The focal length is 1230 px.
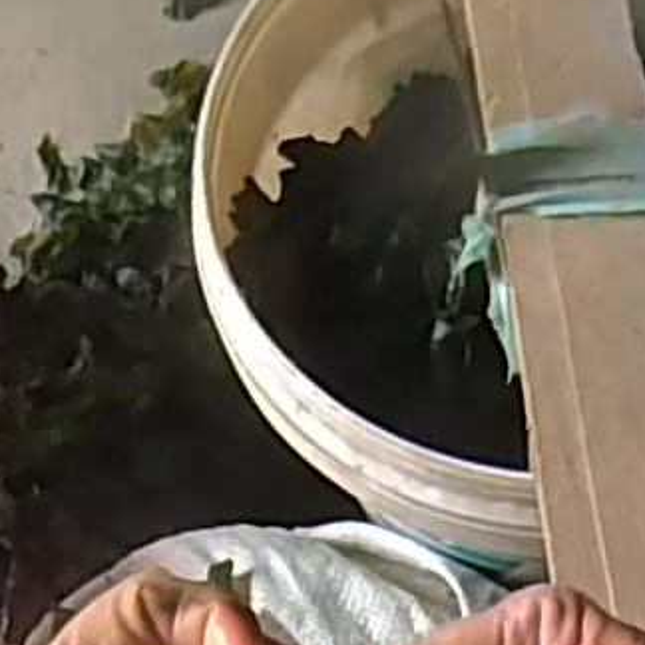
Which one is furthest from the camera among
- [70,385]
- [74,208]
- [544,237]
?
[74,208]

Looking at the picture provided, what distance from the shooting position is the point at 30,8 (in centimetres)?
105.4

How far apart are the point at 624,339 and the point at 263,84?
0.241 metres

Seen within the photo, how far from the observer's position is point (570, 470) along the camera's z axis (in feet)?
1.259

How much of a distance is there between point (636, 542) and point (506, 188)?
5.31 inches

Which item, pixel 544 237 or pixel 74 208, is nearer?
pixel 544 237

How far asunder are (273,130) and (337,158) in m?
0.035

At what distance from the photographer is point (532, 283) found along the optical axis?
41.3 centimetres

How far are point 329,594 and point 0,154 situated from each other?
1.767 feet

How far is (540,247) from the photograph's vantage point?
1.376 feet

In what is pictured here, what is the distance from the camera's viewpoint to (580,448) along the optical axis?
38.6 cm

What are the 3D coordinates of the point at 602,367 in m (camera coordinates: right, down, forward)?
(0.092, 0.014, 0.396)

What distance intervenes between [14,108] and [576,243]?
0.690m

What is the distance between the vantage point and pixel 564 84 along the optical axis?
44.7cm

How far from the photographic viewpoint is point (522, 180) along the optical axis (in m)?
0.430

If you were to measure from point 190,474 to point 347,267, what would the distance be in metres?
0.297

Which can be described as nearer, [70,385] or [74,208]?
[70,385]

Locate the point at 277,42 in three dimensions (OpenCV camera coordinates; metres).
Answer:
(-0.018, -0.124, 0.570)

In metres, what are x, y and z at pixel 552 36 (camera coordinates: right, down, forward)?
(0.086, -0.106, 0.458)

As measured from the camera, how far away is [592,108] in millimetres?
439

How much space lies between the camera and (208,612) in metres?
0.286

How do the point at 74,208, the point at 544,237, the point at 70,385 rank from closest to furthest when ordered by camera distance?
the point at 544,237, the point at 70,385, the point at 74,208
